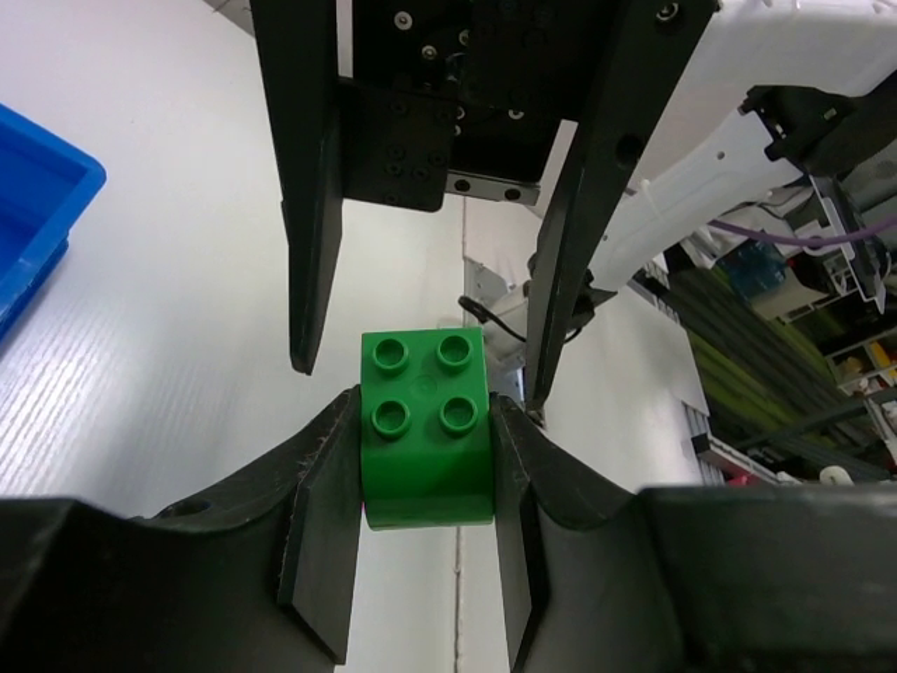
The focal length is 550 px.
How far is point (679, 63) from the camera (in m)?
0.14
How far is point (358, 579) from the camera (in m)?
0.41
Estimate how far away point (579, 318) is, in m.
0.56
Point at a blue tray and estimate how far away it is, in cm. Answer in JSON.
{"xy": [51, 181], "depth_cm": 33.5}
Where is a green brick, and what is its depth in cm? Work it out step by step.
Location: (425, 396)
Opposite edges: (420, 331), (429, 525)
Span in pixels = √((429 − 420)² + (525 − 331)²) = 194 px
True span ≈ 4.9 cm
Distance = focal length × true span ÷ span in pixels = 550 × 4.9 ÷ 194 = 13.9 cm
